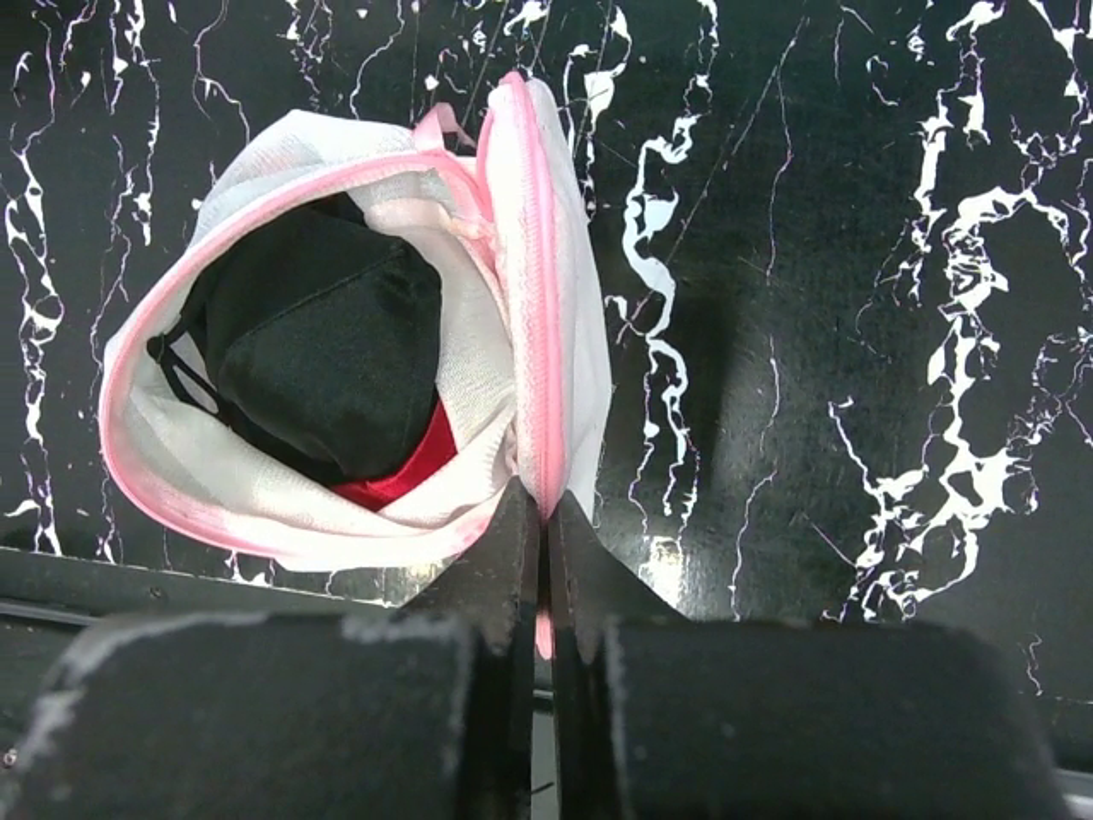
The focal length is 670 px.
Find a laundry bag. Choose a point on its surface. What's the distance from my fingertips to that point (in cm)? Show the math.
Where the fingertips would meet: pixel (545, 504), depth ≈ 14.9 cm
Laundry bag: pixel (518, 282), depth ≈ 12.1 cm
Forward = object depth - fingertip depth = 12.1 - 14.9 = -2.8 cm
Right of the fingertips ≈ -0.5 cm
Down from the fingertips ≈ -4.4 cm
Distance = √(forward² + right² + down²) = √((-2.8)² + (-0.5)² + (-4.4)²) = 5.2 cm
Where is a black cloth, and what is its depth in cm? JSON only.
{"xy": [313, 323], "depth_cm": 21.7}
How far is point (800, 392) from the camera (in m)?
0.298
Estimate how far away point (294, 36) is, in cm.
32.4
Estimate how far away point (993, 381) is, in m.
0.284
